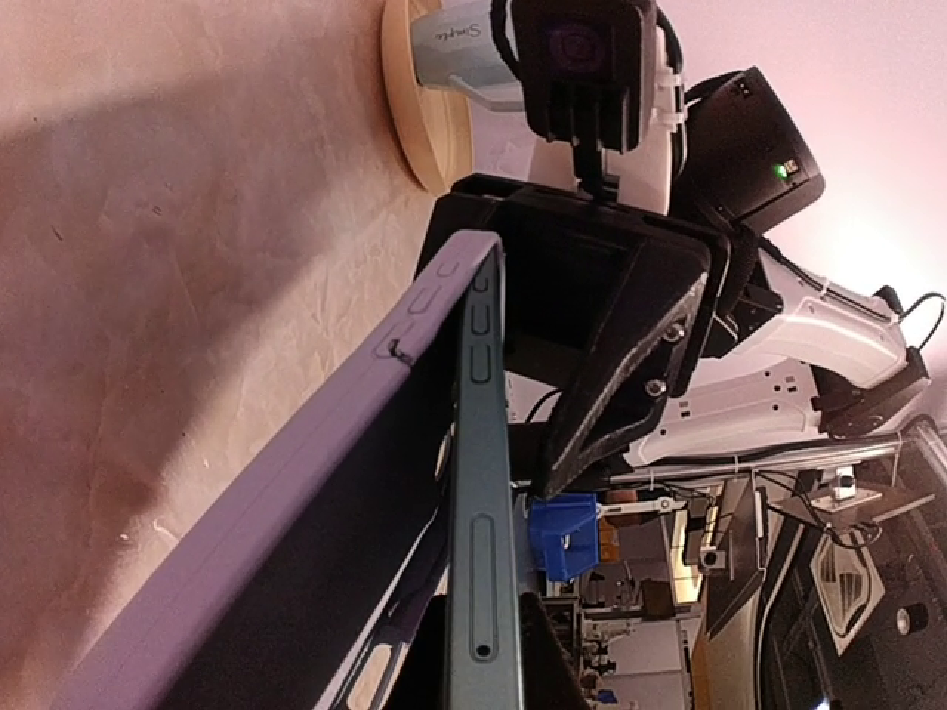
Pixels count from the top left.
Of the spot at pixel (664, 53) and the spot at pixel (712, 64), the spot at pixel (712, 64) is higher.
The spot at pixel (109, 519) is 0 cm above the table.
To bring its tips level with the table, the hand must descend 9 cm.
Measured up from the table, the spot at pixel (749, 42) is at 36 cm.
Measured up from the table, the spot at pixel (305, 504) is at 7 cm.
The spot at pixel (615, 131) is 13 cm above the table.
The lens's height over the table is 11 cm.
